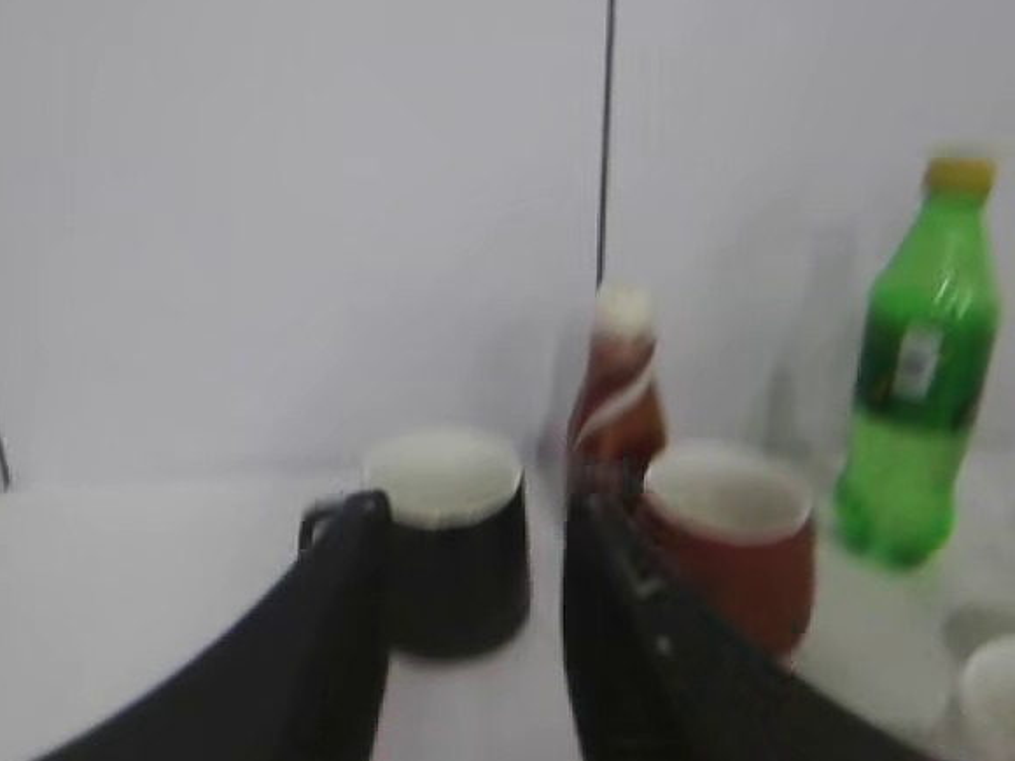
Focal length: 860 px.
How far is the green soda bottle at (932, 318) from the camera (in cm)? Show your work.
Physical span ≈ 22.7 cm
Endpoints: (890, 564), (961, 158)
Span in the image = √((961 − 890)² + (564 − 158)²) = 412 px
Distance from the camera = focal length × physical span ÷ span in the image = 860 × 22.7 ÷ 412 = 47.4 cm
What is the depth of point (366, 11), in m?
0.487
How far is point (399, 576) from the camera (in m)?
0.413
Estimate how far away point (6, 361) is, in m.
0.554
